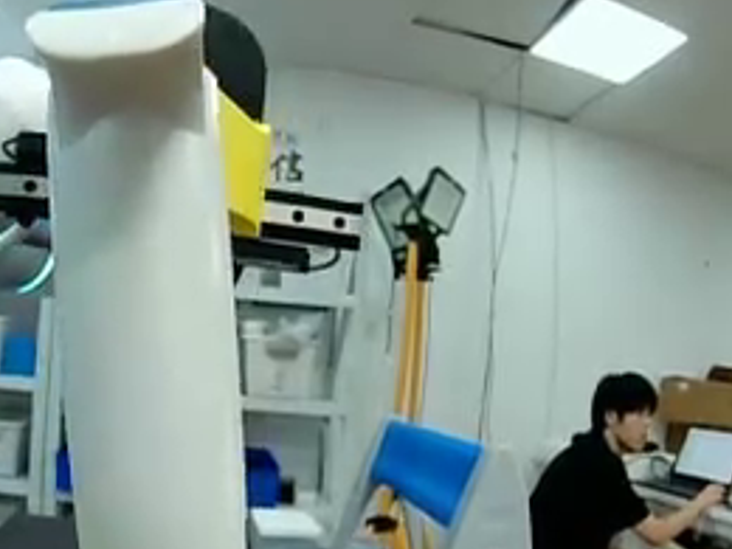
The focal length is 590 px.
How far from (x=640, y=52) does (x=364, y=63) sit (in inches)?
55.53

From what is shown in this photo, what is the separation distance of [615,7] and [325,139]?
1.588 m

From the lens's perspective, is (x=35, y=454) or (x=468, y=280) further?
(x=468, y=280)

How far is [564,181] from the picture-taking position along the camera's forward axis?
131.73 inches

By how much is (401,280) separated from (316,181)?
2.121 feet

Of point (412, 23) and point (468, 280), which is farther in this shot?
point (468, 280)

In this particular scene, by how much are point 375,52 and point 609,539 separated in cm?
233.3

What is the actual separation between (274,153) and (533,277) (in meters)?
1.506

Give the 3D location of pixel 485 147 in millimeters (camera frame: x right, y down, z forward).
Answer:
(686, -698, 3212)

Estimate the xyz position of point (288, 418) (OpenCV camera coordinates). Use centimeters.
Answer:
(-35.3, 66.8, 270.9)

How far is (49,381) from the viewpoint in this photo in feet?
6.433

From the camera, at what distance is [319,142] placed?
2956 millimetres

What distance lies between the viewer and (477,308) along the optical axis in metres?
3.031

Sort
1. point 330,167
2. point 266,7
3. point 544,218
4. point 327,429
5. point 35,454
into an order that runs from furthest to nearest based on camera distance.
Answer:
point 544,218
point 330,167
point 327,429
point 266,7
point 35,454

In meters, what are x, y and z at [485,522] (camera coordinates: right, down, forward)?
(0.094, 0.168, 0.393)

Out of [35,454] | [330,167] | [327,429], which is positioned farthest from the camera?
[330,167]

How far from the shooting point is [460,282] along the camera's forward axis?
3.028 metres

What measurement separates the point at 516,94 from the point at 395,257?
1.299m

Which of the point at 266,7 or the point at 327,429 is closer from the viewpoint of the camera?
the point at 266,7

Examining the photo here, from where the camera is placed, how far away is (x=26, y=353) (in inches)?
78.89

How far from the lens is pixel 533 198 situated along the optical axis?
10.700 ft

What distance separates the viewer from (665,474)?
218.0 centimetres

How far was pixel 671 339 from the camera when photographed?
3419 mm
